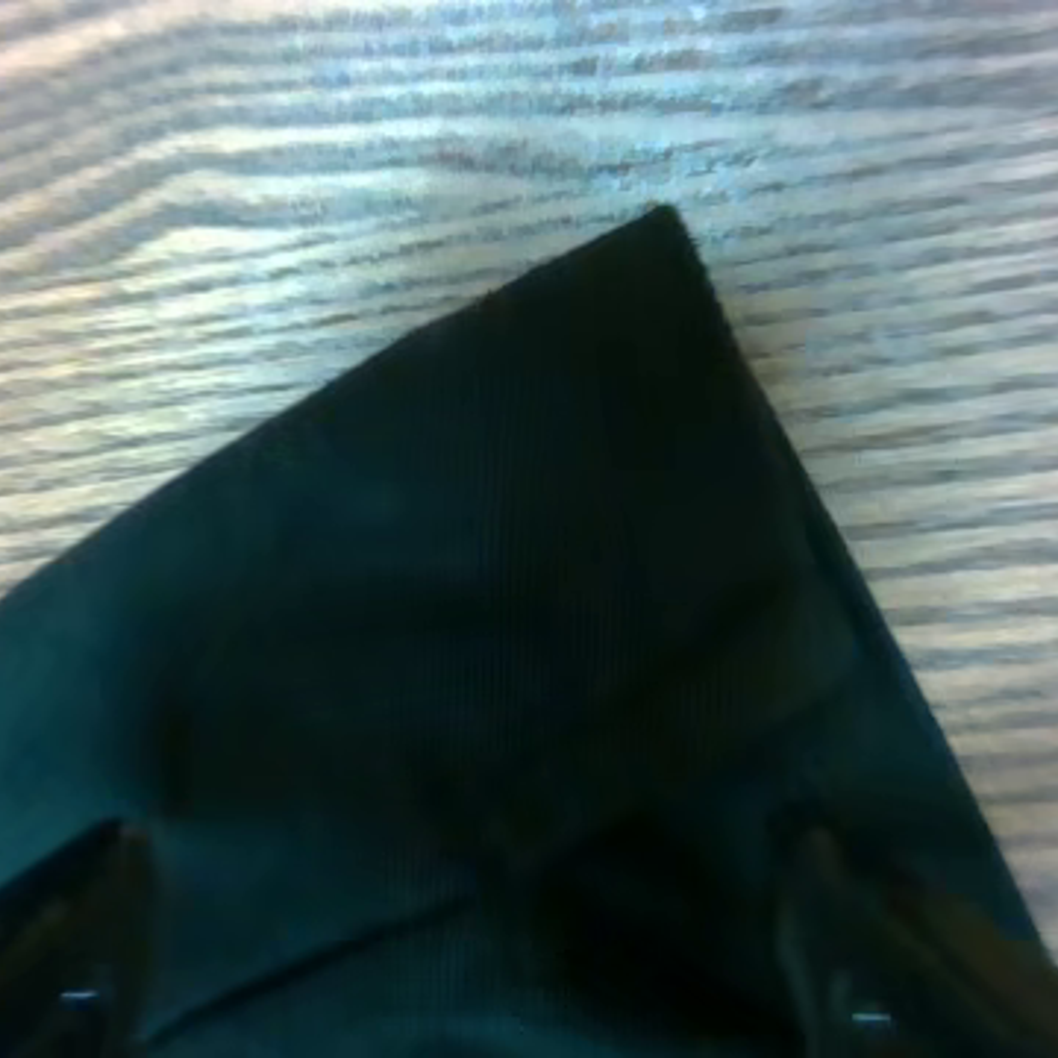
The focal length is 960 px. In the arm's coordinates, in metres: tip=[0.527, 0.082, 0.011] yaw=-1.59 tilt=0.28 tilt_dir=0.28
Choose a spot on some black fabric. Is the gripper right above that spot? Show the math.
Black fabric: at (459, 662)
Where the gripper would land: (473, 830)
Error right in the image ≈ -0.001 m
Error up in the image ≈ 0.019 m
Image right, in the arm's axes = (cos(yaw), sin(yaw)) = (cos(-1.59), sin(-1.59)) = (-0.019, -1.000)
Image up, in the arm's axes = (-sin(yaw), cos(yaw)) = (1.000, -0.019)
Move = error right × image right + error up × image up = -0.001 × (-0.019, -1.000) + 0.019 × (1.000, -0.019) = (0.019, 0.001) m
Goal = tip + move = (0.527, 0.082) + (0.019, 0.001) = (0.546, 0.083) m
Length of the move = √(0.019² + 0.001²) = 0.019 m
Lined up (within 0.02 m)? 0.019 < 0.02, so yes
